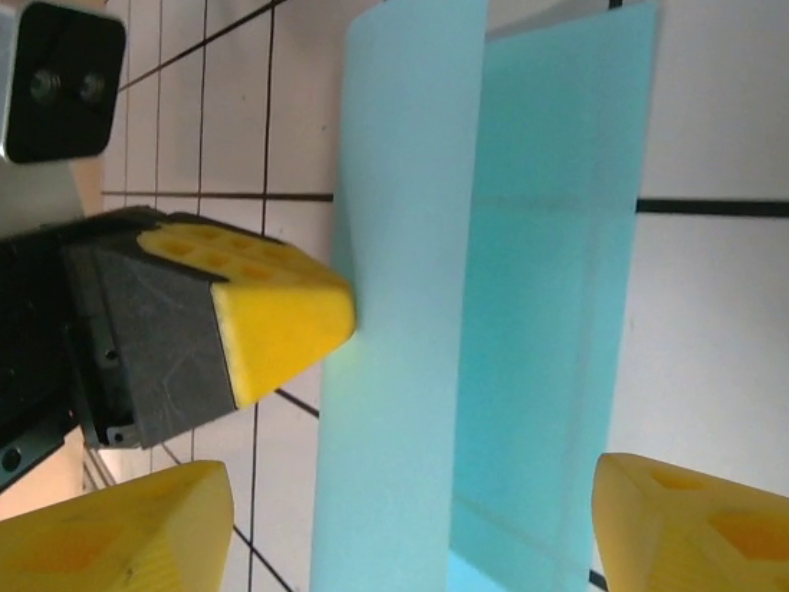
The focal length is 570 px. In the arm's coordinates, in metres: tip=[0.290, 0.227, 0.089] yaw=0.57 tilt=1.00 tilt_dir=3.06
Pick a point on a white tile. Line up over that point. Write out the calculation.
White tile: pixel (312, 23)
Where the gripper would land: (647, 426)
Gap right in the picture ~ -0.148 m
Gap up in the picture ~ 0.166 m
Picture right, in the arm's axes = (cos(yaw), sin(yaw)) = (cos(0.57), sin(0.57)) = (0.842, 0.540)
Picture up, in the arm's axes = (-sin(yaw), cos(yaw)) = (-0.540, 0.842)
Move = gap right * picture right + gap up * picture up = -0.148 * (0.842, 0.540) + 0.166 * (-0.540, 0.842) = (-0.214, 0.060) m
Goal = tip + move = (0.290, 0.227) + (-0.214, 0.060) = (0.076, 0.287) m
Length of the move = sqrt((-0.214)**2 + 0.060**2) = 0.222 m
Lined up already (within 0.02 m)? 0.222 >= 0.02, so no
